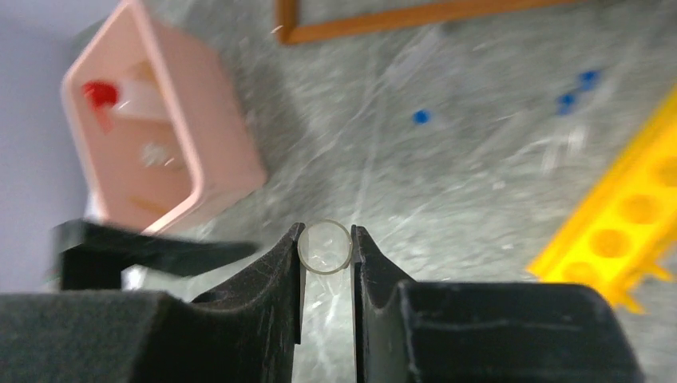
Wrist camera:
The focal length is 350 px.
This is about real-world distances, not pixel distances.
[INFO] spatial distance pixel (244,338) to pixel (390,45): 427 mm
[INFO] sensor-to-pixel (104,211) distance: 483 mm
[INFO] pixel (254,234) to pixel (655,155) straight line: 480 mm
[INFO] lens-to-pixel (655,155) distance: 248 mm
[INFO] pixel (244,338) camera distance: 59 mm
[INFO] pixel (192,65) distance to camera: 473 mm
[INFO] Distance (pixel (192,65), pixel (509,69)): 402 mm
